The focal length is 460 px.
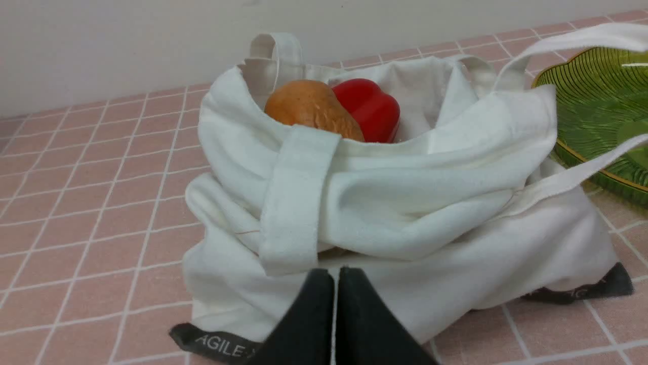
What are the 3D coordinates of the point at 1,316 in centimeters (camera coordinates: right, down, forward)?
(-21.7, 8.6, 30.6)

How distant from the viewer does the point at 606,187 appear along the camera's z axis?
327mm

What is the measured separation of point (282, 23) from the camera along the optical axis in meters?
0.522

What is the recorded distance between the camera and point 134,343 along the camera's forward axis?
0.282m

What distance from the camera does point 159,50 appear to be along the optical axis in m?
0.522

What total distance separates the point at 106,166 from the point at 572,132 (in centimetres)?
42.5

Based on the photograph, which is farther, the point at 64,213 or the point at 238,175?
the point at 64,213

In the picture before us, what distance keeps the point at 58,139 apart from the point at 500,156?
1.477 feet

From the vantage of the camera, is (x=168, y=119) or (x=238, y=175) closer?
(x=238, y=175)

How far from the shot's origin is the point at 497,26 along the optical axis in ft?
1.876

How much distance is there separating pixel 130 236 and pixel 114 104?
0.246 metres

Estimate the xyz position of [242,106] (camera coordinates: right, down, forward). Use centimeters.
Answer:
(-4.5, -4.4, 24.5)

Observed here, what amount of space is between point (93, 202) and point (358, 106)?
0.246m

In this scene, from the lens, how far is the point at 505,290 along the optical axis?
24.6cm

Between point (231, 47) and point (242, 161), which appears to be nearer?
point (242, 161)

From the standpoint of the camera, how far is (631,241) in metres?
0.306

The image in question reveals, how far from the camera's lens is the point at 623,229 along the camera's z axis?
0.315 meters
